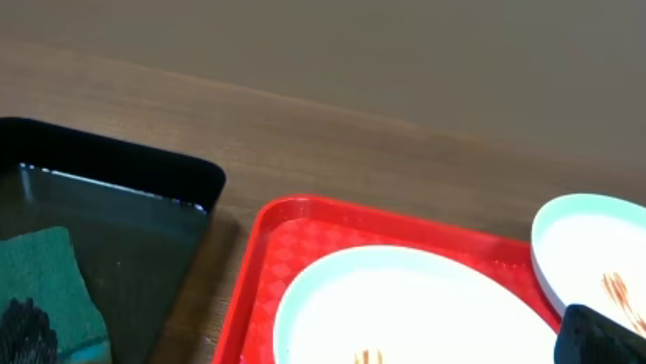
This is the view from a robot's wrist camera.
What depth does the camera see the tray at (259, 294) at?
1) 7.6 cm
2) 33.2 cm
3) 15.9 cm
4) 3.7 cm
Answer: 2
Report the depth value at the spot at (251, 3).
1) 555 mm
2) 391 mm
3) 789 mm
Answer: 1
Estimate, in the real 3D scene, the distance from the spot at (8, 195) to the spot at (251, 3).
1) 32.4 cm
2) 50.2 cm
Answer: 1
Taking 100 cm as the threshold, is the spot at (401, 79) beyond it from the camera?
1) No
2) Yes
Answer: 1
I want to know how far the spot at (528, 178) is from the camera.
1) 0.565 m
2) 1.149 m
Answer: 1
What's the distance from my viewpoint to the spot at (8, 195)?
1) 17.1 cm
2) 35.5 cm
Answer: 2
